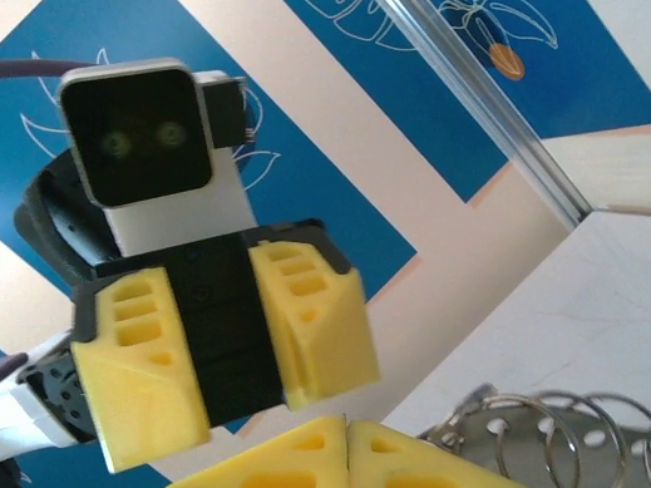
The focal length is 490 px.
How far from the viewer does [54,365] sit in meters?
0.269

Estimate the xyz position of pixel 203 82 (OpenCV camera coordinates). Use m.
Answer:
(-0.041, -0.055, 0.172)

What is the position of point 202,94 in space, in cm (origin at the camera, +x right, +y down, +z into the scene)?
(-4.1, -5.0, 16.9)

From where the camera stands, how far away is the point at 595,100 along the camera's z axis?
0.570 meters

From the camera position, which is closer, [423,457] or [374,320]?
[423,457]

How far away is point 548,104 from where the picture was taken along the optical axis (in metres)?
0.655

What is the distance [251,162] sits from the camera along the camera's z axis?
73.2 centimetres

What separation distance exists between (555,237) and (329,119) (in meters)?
0.419

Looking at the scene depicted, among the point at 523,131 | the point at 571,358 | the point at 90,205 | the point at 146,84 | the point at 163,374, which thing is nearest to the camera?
the point at 163,374

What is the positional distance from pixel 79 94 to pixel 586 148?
0.670 metres

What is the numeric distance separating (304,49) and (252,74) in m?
0.082

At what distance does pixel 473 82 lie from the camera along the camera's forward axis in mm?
731

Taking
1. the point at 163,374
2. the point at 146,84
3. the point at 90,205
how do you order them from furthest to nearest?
the point at 90,205, the point at 146,84, the point at 163,374

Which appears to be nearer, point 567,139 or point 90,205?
point 90,205

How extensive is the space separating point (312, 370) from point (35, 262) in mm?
730

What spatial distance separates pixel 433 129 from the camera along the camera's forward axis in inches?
29.77

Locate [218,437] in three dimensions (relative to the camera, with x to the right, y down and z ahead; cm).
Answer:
(-16.9, 30.6, 77.2)

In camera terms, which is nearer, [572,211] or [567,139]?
[567,139]

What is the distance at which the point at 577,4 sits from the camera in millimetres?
485

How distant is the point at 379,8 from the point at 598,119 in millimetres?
344

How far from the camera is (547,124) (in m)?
0.695

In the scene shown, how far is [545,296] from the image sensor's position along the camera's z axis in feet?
2.171

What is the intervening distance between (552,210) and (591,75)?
11.44 inches
